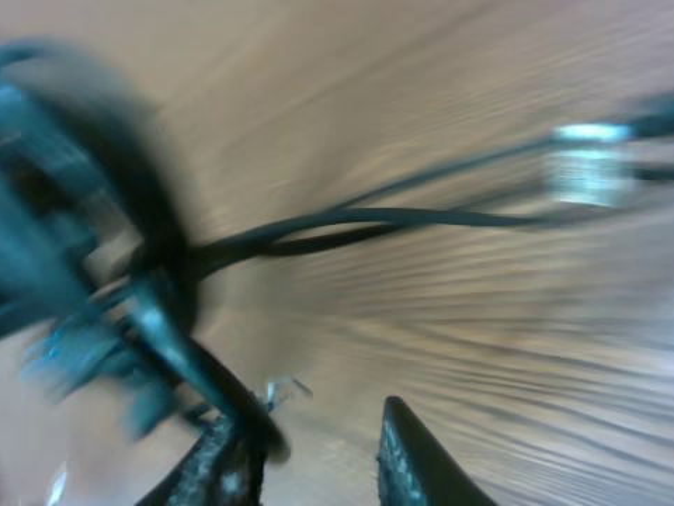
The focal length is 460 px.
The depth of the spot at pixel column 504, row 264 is 0.239 m.
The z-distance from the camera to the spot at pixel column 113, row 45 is 0.677 m.
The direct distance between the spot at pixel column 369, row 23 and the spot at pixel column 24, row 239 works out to 0.351 m.
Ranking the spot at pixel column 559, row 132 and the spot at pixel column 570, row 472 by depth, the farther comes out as the spot at pixel column 559, row 132.
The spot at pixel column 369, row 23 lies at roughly 0.389 m from the camera.
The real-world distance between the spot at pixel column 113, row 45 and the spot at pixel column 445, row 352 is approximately 0.687 m.
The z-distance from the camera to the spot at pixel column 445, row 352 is 0.254 m.
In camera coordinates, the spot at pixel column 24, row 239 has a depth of 0.117 m.
